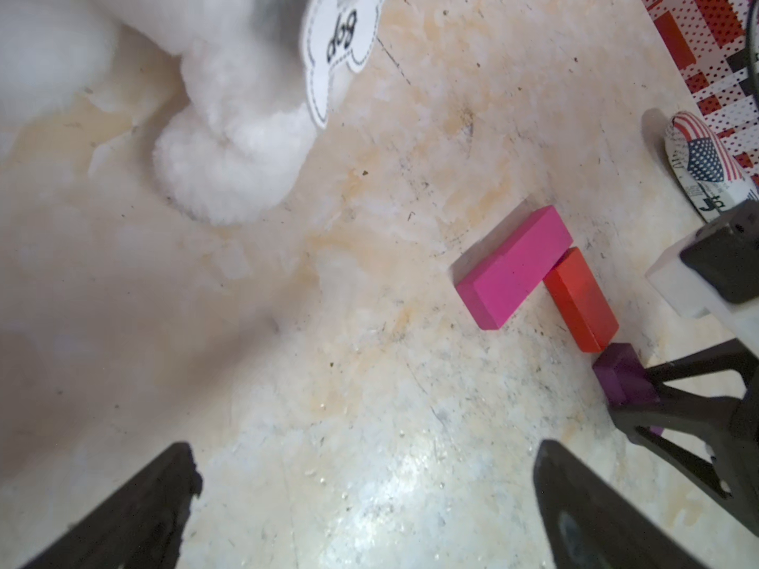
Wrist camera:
What's the sideways correction so the jaws line up with the plush dog in cm? No need to be exact. Answer: 11 cm left
Exercise: find the lateral displacement from the fingertips to the red block at pixel (572, 285). In cm, please. No need to be exact. Answer: 14 cm right
Tell me how far into the scene the red block at pixel (572, 285) sits, measured from the camera. In cm, please. No need to be exact. Answer: 23 cm
Project the fingertip-to-plush dog vector onto the approach axis: how long is it in cm? No need to be exact. Answer: 7 cm
